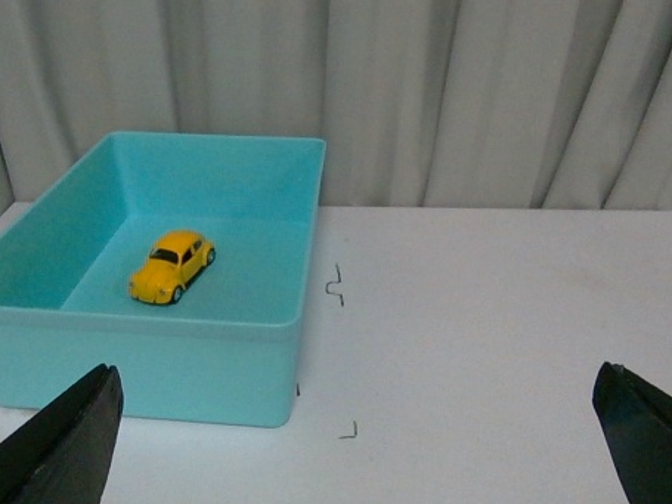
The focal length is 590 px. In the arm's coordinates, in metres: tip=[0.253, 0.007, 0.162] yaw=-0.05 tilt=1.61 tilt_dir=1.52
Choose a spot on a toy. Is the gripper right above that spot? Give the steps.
Toy: at (183, 252)
Going straight down, the gripper lands: below the image
Offset right in the image: about -0.101 m
Offset up in the image: about 0.382 m
Image right, in the arm's axes = (cos(yaw), sin(yaw)) = (cos(-0.05), sin(-0.05)) = (0.999, -0.050)
Image up, in the arm's axes = (-sin(yaw), cos(yaw)) = (0.050, 0.999)
Move = offset right * image right + offset up * image up = -0.101 * (0.999, -0.050) + 0.382 * (0.050, 0.999) = (-0.082, 0.387) m
Goal = tip + move = (0.253, 0.007) + (-0.082, 0.387) = (0.171, 0.394) m
Distance to move = sqrt((-0.082)^2 + 0.387^2) = 0.396 m
Lined up (within 0.02 m)? 0.396 >= 0.02, so no
